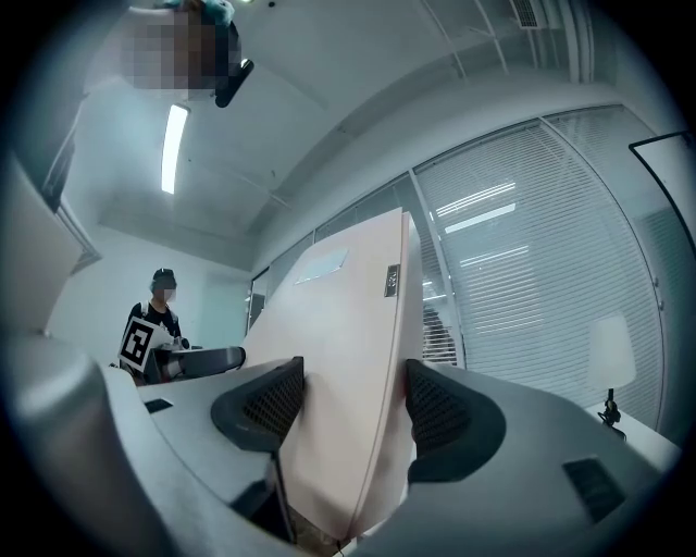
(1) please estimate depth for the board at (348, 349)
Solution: Maybe 0.10 m.
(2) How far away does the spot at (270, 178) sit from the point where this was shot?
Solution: About 2.05 m.
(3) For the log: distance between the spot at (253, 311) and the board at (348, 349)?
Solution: About 3.26 m, straight-line.
